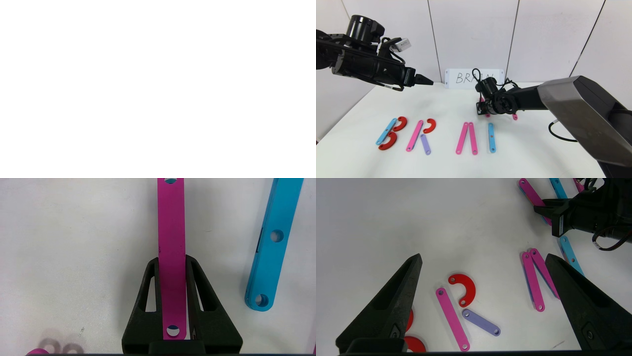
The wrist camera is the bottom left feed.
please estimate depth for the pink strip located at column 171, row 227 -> 4.5 in
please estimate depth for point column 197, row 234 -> 5.1 in
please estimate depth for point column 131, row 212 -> 5.1 in
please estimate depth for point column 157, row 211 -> 5.1 in
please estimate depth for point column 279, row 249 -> 4.7 in
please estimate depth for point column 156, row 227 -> 5.1 in
